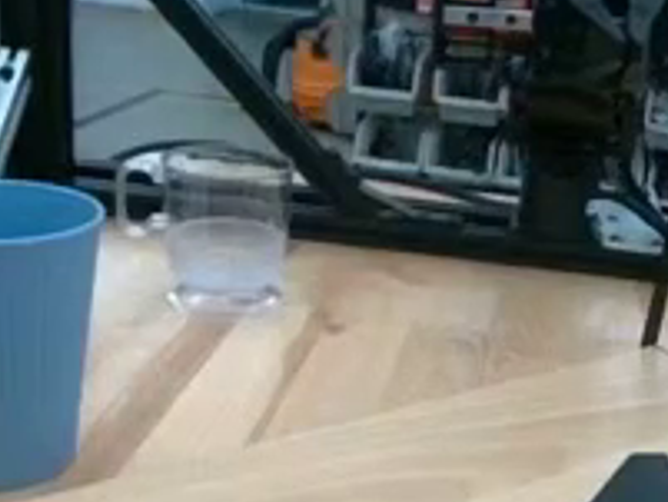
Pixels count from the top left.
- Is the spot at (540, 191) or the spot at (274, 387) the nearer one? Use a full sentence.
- The nearer to the camera, of the spot at (540, 191) and the spot at (274, 387), is the spot at (274, 387).
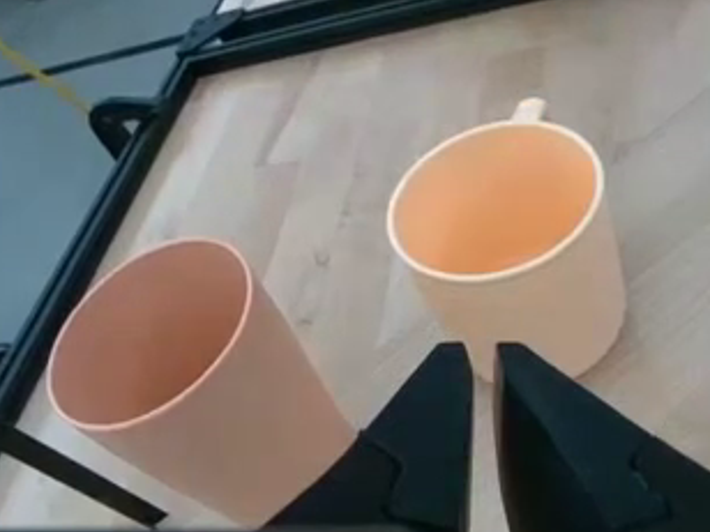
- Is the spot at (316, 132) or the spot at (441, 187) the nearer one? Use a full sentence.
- The nearer to the camera, of the spot at (316, 132) and the spot at (441, 187), is the spot at (441, 187).
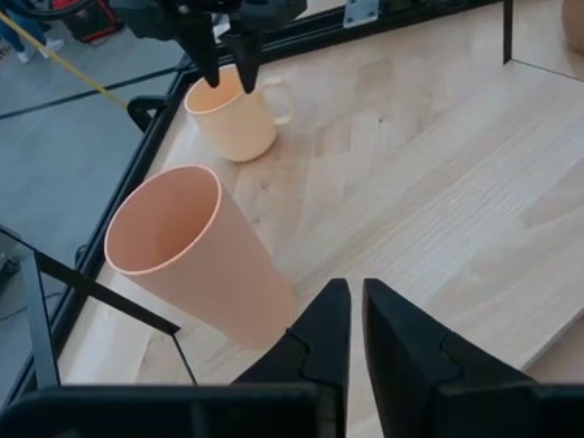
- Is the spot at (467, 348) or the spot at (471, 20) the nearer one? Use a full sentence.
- The nearer to the camera, of the spot at (467, 348) and the spot at (471, 20), is the spot at (467, 348).
